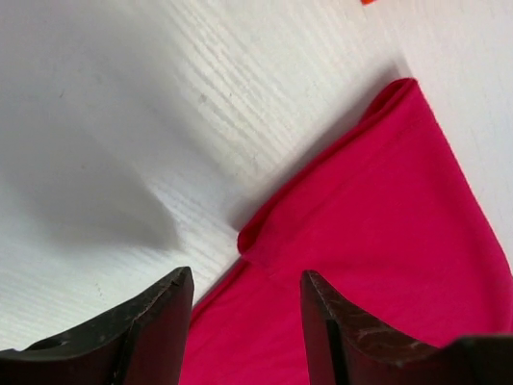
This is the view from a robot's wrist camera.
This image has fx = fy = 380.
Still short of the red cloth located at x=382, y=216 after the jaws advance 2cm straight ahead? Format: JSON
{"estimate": true}

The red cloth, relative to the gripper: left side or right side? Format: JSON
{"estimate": "right"}

